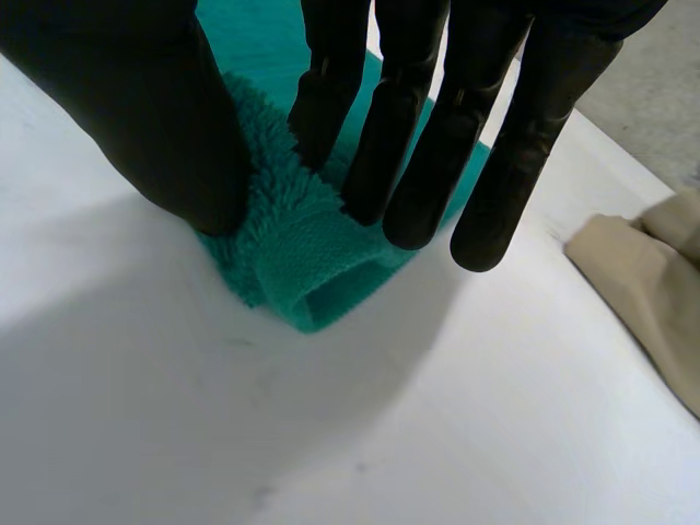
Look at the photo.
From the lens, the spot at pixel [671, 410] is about 18 cm away.
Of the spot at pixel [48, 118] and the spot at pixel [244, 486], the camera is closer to the spot at pixel [244, 486].
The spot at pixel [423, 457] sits 11 cm from the camera.
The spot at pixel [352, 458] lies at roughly 10 cm from the camera.
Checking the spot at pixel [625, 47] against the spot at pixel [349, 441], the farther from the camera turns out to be the spot at pixel [625, 47].
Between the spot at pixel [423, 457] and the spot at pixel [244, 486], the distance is 5 cm.
